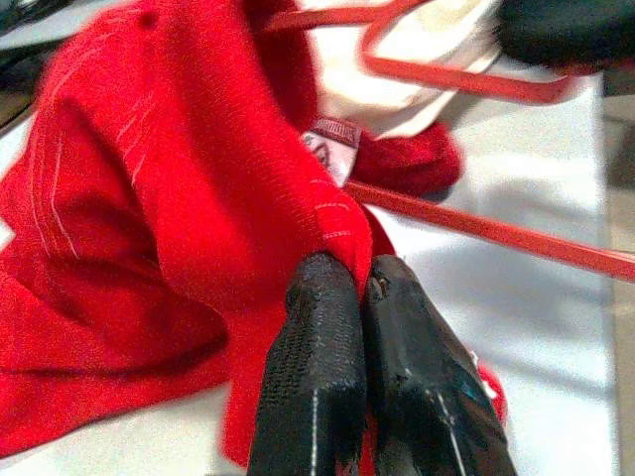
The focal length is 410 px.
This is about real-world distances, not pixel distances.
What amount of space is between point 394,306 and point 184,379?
0.184 metres

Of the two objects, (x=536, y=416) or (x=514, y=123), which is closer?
(x=536, y=416)

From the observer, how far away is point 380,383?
6.1cm

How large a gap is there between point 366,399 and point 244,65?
7.8 cm

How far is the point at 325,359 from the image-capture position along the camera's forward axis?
5.9 cm

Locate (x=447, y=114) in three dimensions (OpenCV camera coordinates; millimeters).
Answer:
(100, -99, 321)

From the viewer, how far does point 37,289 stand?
0.200 m

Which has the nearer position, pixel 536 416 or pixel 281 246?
pixel 281 246

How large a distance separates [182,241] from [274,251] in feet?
0.107

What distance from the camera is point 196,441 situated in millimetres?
199

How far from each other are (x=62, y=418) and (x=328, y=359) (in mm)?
230

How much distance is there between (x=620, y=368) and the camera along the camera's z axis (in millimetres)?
168

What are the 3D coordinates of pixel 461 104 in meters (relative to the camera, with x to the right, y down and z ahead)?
(0.112, -0.108, 0.324)

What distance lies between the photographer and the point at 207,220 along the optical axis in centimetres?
11.2

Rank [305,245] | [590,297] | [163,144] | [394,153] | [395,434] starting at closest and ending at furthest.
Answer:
[395,434] → [305,245] → [163,144] → [590,297] → [394,153]

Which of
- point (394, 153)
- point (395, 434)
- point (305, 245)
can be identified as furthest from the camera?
point (394, 153)

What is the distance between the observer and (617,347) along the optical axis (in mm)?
174

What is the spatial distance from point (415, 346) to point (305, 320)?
0.059 feet

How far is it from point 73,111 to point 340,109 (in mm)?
184

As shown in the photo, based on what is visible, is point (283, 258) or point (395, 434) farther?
point (283, 258)

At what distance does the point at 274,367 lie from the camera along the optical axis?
2.47 inches

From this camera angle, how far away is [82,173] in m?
0.153

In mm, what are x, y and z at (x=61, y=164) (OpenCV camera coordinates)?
(-100, -28, 153)
